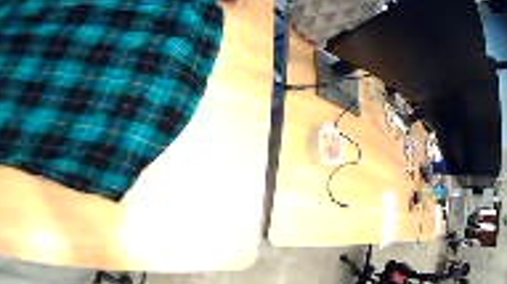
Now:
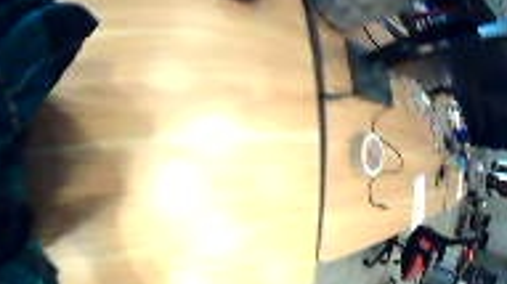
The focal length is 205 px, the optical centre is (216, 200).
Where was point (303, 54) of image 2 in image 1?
[265, 43]
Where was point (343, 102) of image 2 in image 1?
[304, 95]
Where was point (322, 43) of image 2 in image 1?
[290, 47]
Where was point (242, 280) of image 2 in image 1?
[179, 217]
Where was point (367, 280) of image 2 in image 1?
out of view
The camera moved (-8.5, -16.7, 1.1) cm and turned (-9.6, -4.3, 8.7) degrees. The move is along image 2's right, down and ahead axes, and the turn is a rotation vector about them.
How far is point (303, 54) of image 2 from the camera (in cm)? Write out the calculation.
Match in image 1: (265, 43)
Lens distortion: too large to triangulate
Estimated depth ≈ 32.0 cm
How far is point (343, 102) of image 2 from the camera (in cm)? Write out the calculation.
Match in image 1: (304, 95)
Lens distortion: too large to triangulate
Estimated depth ≈ 43.4 cm
